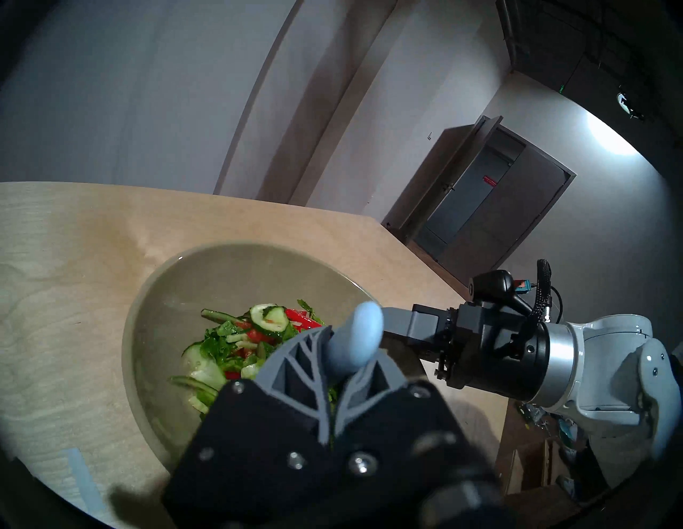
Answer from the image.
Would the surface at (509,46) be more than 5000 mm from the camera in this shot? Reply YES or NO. NO
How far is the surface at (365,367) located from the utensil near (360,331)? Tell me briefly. Approximately 14 mm.
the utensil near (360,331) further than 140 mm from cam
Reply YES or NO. NO
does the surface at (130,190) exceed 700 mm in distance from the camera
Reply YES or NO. NO
